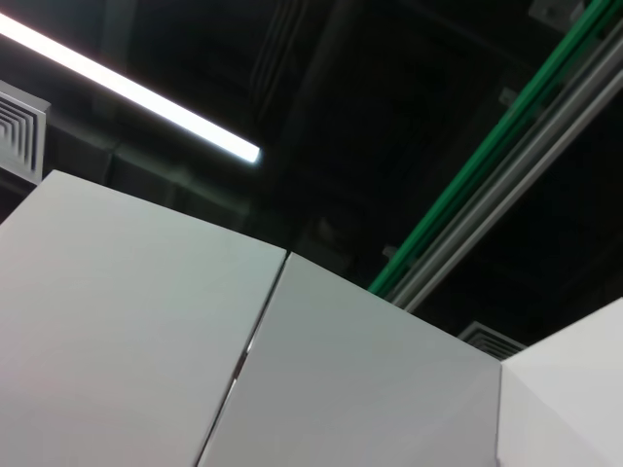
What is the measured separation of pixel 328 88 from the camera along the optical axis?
245.3 centimetres

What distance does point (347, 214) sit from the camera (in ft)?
9.155

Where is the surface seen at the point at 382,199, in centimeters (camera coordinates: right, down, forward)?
(29.3, -16.6, 269.1)

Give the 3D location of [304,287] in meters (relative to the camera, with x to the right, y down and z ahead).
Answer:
(-0.021, 0.078, 0.886)

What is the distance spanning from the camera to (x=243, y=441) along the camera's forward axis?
2.358 feet

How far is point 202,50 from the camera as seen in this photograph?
253.8 centimetres

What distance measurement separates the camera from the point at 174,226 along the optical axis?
2.804 ft

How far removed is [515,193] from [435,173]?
0.539 meters

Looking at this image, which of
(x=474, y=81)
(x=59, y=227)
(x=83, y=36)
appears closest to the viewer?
(x=59, y=227)

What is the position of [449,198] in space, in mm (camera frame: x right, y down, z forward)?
(492, -140, 2212)

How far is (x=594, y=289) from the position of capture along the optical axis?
2.689 meters

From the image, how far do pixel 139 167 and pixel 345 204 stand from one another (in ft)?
3.339

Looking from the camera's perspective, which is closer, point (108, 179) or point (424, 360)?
point (424, 360)

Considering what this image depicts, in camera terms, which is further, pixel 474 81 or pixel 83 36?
pixel 83 36

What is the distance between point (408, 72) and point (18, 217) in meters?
1.804

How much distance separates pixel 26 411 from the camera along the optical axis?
64.5cm

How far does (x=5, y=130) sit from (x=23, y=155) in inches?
5.05

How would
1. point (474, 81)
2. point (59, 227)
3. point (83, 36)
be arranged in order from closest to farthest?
point (59, 227) < point (474, 81) < point (83, 36)

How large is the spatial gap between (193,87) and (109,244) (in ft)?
6.528

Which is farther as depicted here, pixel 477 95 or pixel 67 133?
pixel 67 133

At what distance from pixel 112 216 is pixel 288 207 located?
6.695ft

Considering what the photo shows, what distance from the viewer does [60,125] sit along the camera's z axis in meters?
2.640

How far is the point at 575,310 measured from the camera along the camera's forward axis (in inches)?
110.40
